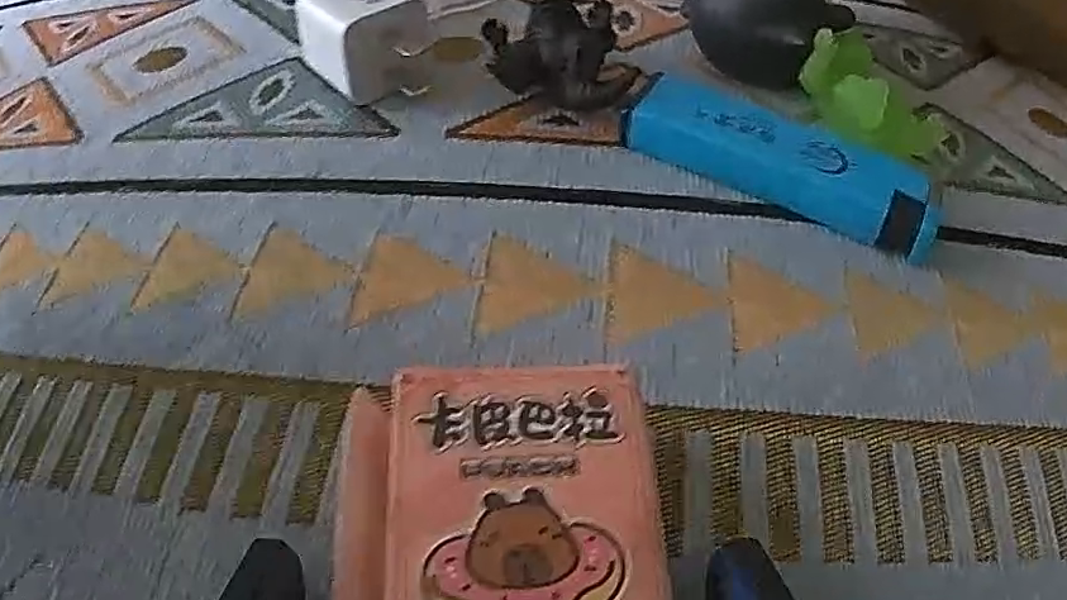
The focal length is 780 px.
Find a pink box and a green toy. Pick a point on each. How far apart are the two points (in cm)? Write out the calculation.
Pink box: pixel (500, 543), depth ≈ 10.6 cm
Green toy: pixel (858, 104), depth ≈ 17.2 cm
Offset across the image ≈ 12.5 cm
Depth offset = 17.2 - 10.6 = 6.6 cm
Total distance = √(offset across the image² + depth offset²) = √(12.5² + 6.6²) = 14.1 cm
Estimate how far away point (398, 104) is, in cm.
20.1
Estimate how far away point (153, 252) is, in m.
0.171
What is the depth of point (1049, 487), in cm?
12.7
